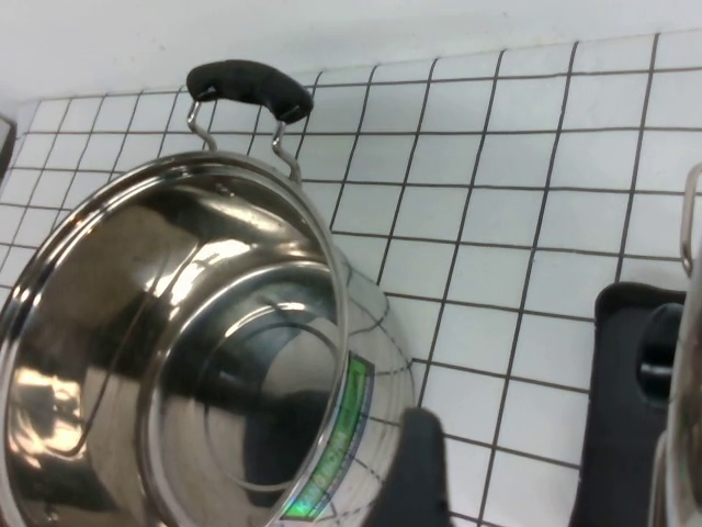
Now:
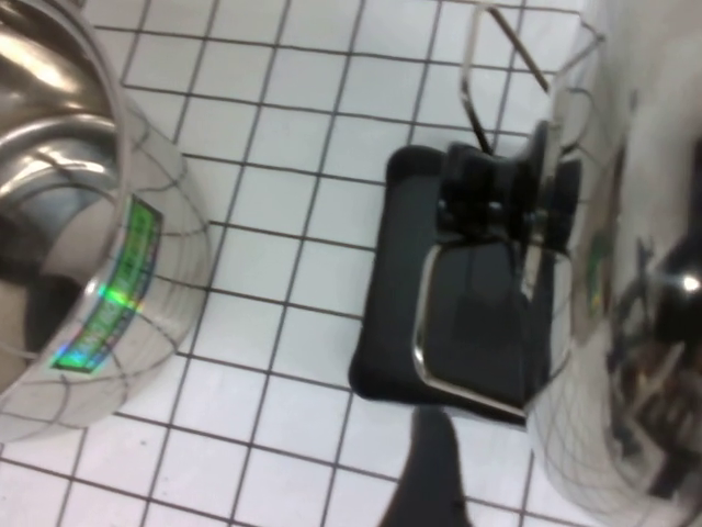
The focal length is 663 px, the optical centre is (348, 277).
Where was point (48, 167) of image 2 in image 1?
[269, 308]
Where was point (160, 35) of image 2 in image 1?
[363, 184]
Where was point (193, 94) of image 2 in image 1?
[394, 237]
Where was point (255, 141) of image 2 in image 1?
[453, 278]
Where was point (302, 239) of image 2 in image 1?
[507, 378]
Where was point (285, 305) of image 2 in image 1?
[493, 449]
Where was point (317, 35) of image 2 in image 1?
[513, 174]
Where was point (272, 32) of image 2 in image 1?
[468, 174]
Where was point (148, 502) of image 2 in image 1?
out of view
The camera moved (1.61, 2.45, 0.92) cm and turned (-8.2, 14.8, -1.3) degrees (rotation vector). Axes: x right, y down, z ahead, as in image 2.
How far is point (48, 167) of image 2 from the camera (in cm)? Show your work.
Match in image 1: (269, 308)
Lens distortion: small
Corrected for the turn = (269, 308) rotated by (8.2, -14.8, 1.3) degrees = (85, 207)
Shift in y = 207 - 167 = 40 px
Pixels from centre = 207 - 277 = -70 px
Depth = (focal length · move down - pixels from centre · move ahead) / shift = (663 · 2.45 - (-70) · 0.92) / 40 = (1624.35 - (-64.4)) / 40 = 1688.75 / 40 = 42.2 cm
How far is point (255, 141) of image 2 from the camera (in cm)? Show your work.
Match in image 1: (453, 278)
Lens distortion: small
Corrected for the turn = (453, 278) rotated by (8.2, -14.8, 1.3) degrees = (282, 183)
Shift in y = 183 - 141 = 42 px
Pixels from centre = 183 - 277 = -94 px
Depth = (focal length · move down - pixels from centre · move ahead) / shift = (663 · 2.45 - (-94) · 0.92) / 42 = (1624.35 - (-86.48)) / 42 = 1710.83 / 42 = 40.7 cm
